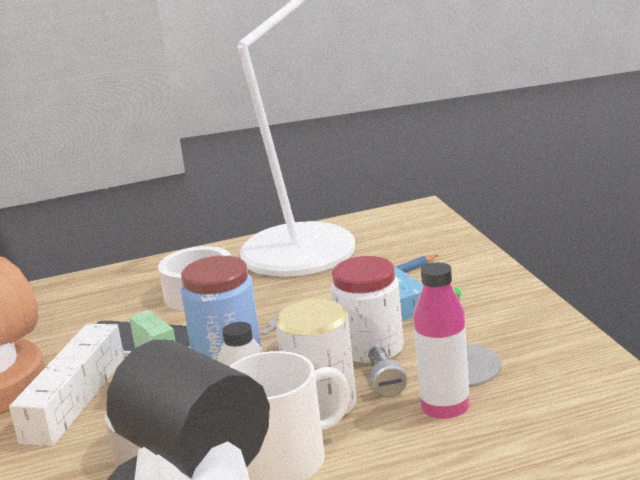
Q1. I need to know: is the box @ (66,385) over 200 cm from the camera?
A1. No.

Q2. Can you tell how far the jar @ (369,304) is from the camera? Answer in centimeters.
A2. Around 116.0 cm.

Q3. Identify the one closer to the camera: point (194,117) or the mug @ (291,414).
A3. The mug @ (291,414).

Q4. Could you estimate how far the can @ (320,345) is from the camera? Answer in centimeters.
A4. Around 105.7 cm.

Q5. Report the depth value at point (507,201). Answer in centimeters.
A5. Around 350.2 cm.

Q6. How far off is point (620,383) from whoever took this picture? Answer in centimeters.
A6. Around 110.8 cm.

